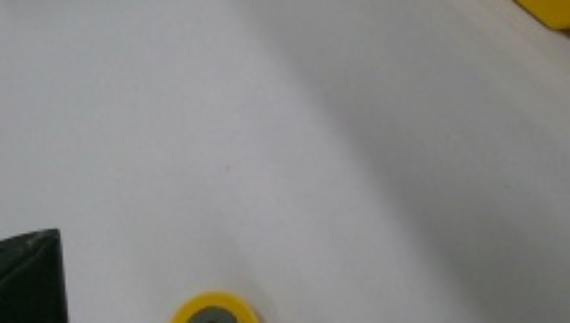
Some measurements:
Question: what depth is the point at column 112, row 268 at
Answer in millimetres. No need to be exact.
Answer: About 182 mm from the camera.

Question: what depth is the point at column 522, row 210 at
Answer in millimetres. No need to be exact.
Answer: About 187 mm from the camera.

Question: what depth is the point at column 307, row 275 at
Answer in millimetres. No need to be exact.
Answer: About 177 mm from the camera.

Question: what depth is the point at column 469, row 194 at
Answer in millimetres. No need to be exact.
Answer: About 193 mm from the camera.

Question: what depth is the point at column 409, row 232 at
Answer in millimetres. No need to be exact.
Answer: About 185 mm from the camera.

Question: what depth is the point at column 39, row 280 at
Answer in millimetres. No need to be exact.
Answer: About 78 mm from the camera.

